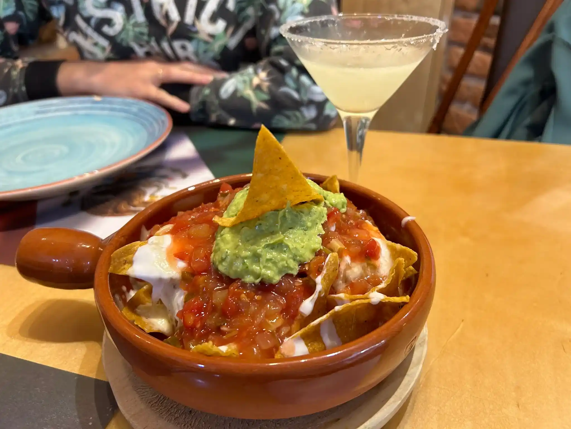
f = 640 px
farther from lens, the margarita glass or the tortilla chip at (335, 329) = the margarita glass
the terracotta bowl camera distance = 28.7 centimetres
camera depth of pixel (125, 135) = 57.8 centimetres
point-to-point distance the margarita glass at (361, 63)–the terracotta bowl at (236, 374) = 26.8 centimetres
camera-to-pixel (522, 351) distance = 36.7 centimetres
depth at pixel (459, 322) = 38.7 centimetres
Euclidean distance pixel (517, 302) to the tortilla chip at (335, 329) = 14.6 centimetres
